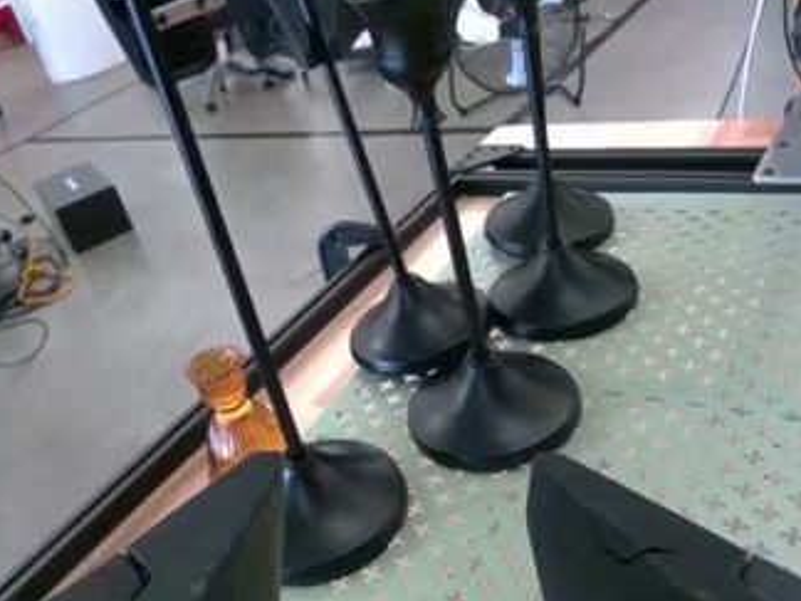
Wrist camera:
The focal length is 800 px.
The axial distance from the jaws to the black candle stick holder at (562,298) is 24.4 centimetres.
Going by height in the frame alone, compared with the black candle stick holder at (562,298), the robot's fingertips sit lower.
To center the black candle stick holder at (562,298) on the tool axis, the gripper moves 8.9 centimetres to the right and 4.5 centimetres down.
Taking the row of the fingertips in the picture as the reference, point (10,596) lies below it.
